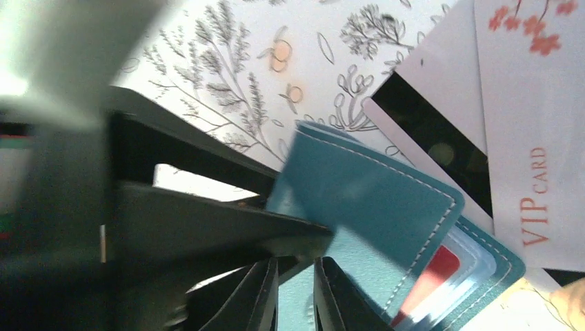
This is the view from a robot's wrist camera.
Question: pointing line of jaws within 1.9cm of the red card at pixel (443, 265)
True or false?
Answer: False.

